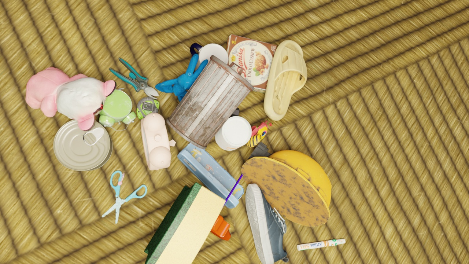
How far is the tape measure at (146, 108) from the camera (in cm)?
90.6
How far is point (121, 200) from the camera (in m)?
0.87
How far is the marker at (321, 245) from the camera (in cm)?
96.9
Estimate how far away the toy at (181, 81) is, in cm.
88.1
